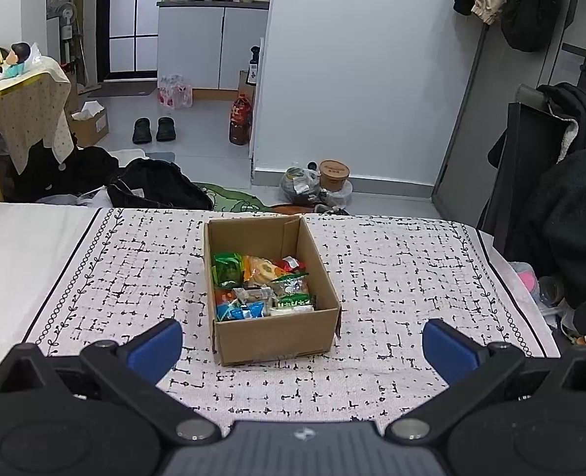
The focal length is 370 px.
the spot at pixel 443,121 distance to camera	1.60 meters
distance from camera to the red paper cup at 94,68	not found
snack packets position in the image	261,288
cardboard box pixel	274,339
